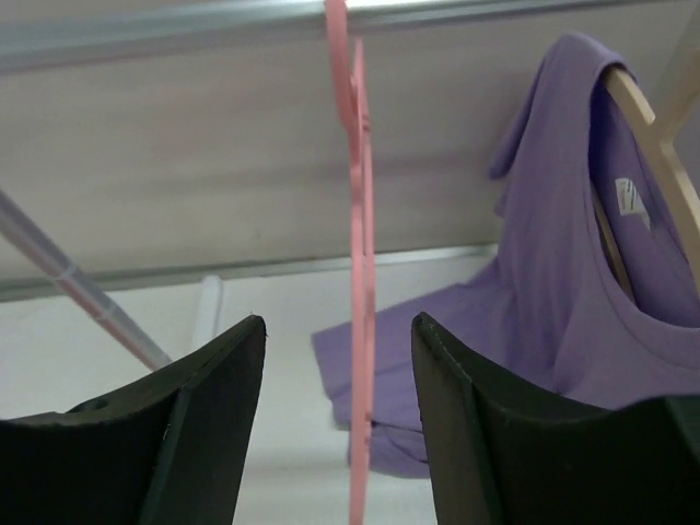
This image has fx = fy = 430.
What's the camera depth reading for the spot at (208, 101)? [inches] 19.6 inches
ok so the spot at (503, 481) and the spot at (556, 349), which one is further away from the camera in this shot the spot at (556, 349)
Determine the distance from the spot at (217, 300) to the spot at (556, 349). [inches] 18.6 inches
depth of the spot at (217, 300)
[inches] 25.9 inches
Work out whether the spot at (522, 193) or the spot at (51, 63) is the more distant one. the spot at (522, 193)
